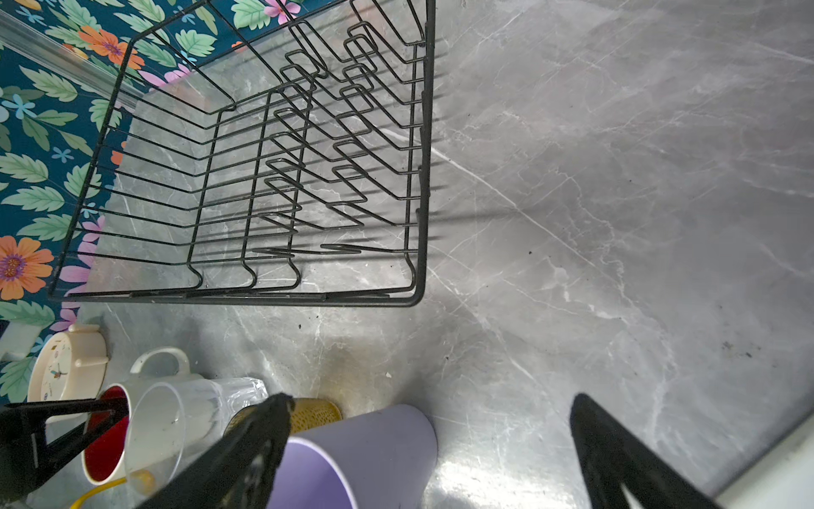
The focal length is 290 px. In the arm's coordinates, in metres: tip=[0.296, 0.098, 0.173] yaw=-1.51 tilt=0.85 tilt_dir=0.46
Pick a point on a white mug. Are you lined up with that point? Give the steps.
White mug: pixel (103, 457)
Going straight down, the gripper lands at: (502, 365)
Error right in the picture ≈ -0.391 m
Error up in the picture ≈ -0.083 m
Picture right, in the arm's axes = (cos(yaw), sin(yaw)) = (cos(-1.51), sin(-1.51)) = (0.061, -0.998)
Picture up, in the arm's axes = (-sin(yaw), cos(yaw)) = (0.998, 0.061)
Move = error right · picture right + error up · picture up = -0.391 · (0.061, -0.998) + (-0.083) · (0.998, 0.061) = (-0.107, 0.385) m
Target = tip + move = (0.296, 0.098) + (-0.107, 0.385) = (0.189, 0.483) m
Distance to move = √((-0.107)² + 0.385²) = 0.400 m
Lined up (within 0.02 m)? 0.400 ≥ 0.02, so no
